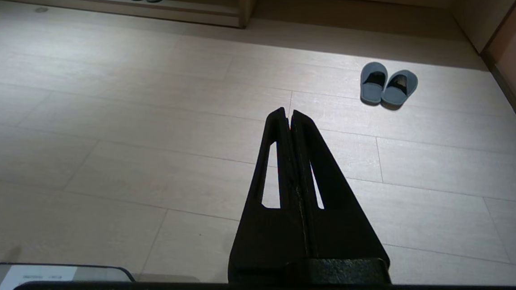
Give your best guess for how wide the grey slipper at (x=374, y=72) is. Report lengths in inches.
Answer:
3.8
distance from camera to the grey slipper at (x=374, y=72)? Report lengths in inches.
Answer:
46.4
